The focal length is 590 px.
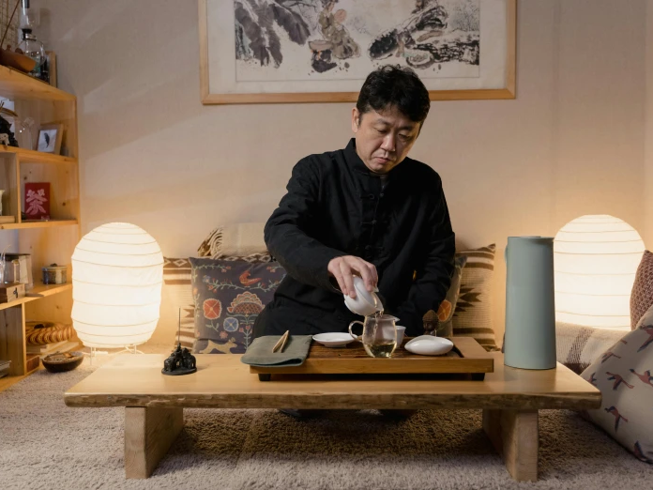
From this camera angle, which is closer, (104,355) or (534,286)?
(534,286)

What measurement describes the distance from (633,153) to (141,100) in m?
2.63

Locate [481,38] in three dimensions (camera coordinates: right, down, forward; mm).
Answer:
(806, -1069, 3090)

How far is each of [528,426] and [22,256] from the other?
7.99 feet

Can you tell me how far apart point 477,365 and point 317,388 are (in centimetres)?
40

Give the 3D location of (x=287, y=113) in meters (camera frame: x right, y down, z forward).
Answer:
(-0.21, -0.70, 3.16)

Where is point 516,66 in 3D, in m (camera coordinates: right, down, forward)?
(0.99, -0.93, 3.11)

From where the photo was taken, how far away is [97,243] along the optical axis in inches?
110

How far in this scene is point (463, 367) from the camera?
4.88ft

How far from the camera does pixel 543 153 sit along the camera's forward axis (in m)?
3.15

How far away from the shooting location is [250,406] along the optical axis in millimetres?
1429

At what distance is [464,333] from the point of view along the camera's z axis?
2.85 meters

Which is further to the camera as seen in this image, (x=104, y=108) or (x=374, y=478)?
(x=104, y=108)

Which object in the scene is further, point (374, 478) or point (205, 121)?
point (205, 121)

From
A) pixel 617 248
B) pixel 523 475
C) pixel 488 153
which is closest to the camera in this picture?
pixel 523 475

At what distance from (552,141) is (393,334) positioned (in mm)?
2087

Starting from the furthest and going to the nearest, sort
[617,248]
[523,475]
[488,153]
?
[488,153] → [617,248] → [523,475]

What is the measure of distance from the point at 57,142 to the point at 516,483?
2.70 m

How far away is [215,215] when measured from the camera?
3231 mm

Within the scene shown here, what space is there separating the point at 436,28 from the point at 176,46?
54.1 inches

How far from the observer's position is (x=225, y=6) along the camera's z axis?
312 centimetres

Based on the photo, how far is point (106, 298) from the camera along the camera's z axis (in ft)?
9.03

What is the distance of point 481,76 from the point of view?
3107mm
